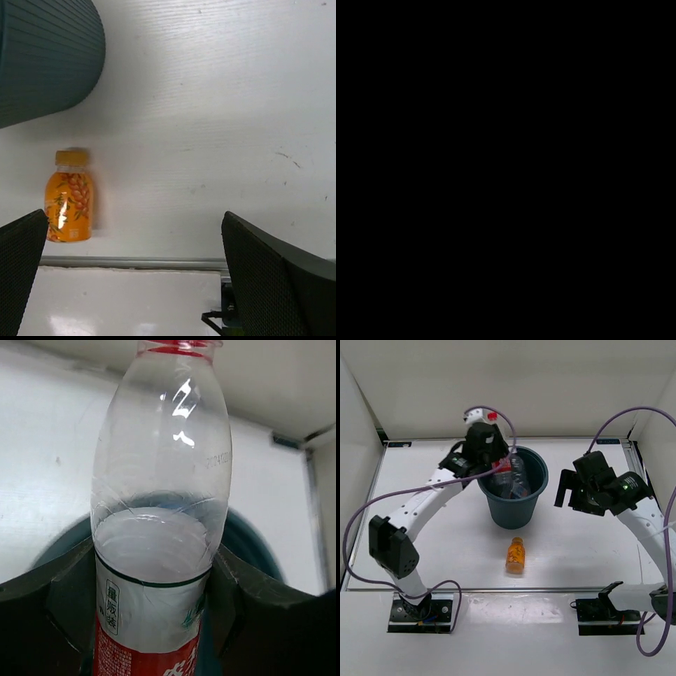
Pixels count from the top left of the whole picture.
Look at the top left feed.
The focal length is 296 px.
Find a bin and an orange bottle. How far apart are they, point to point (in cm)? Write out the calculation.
Bin: pixel (40, 67), depth ≈ 20.9 cm
Orange bottle: pixel (69, 196), depth ≈ 37.1 cm
Offset across the image ≈ 10.1 cm
Depth offset = 37.1 - 20.9 = 16.2 cm
Distance = sqrt(offset across the image^2 + depth offset^2) = sqrt(10.1^2 + 16.2^2) = 19.1 cm
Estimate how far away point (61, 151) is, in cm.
38.4
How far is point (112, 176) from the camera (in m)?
0.410
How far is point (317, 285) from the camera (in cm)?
6.7
